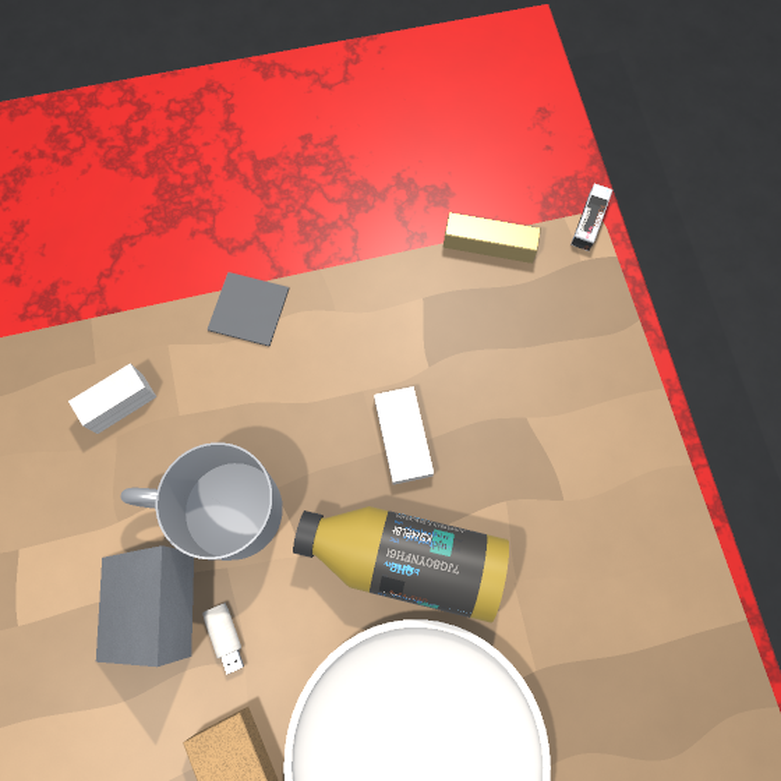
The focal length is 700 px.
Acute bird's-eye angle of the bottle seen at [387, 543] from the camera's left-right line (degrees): 13
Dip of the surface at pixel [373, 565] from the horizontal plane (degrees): 24
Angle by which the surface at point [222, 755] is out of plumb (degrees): 90
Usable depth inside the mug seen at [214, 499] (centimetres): 6
